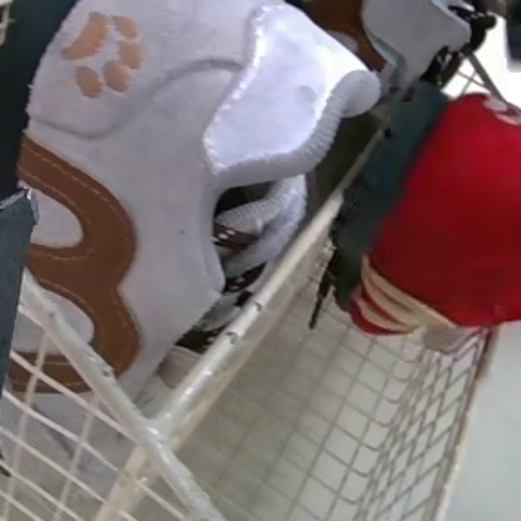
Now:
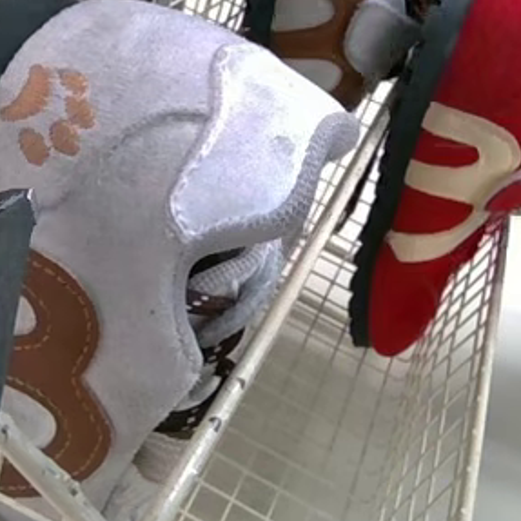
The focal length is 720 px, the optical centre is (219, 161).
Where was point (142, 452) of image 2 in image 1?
[165, 363]
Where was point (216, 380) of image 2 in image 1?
[237, 308]
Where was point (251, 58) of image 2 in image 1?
[284, 17]
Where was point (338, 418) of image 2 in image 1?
[353, 373]
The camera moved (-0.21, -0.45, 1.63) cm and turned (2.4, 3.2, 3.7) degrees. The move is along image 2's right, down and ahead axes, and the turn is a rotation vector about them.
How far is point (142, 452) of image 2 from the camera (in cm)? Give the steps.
Match in image 1: (165, 363)
Lens distortion: small
Corrected for the turn = (165, 363) rotated by (-2.4, -3.2, -3.7) degrees = (138, 402)
Shift in y = 402 - 452 = -50 px
Pixels from centre = 402 - 161 = 241 px
Depth = (focal length * move down - pixels from centre * move ahead) / shift = (720 * (-0.45) - 241 * 1.63) / (-50) = (-324 - 392.83) / (-50) = -716.83 / (-50) = 14.3 cm
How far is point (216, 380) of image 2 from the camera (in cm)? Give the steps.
Match in image 1: (237, 308)
Lens distortion: small
Corrected for the turn = (237, 308) rotated by (-2.4, -3.2, -3.7) degrees = (207, 339)
Shift in y = 339 - 380 = -41 px
Pixels from centre = 339 - 161 = 178 px
Depth = (focal length * move down - pixels from centre * move ahead) / shift = (720 * (-0.45) - 178 * 1.63) / (-41) = (-324 - 290.14) / (-41) = -614.14 / (-41) = 15.0 cm
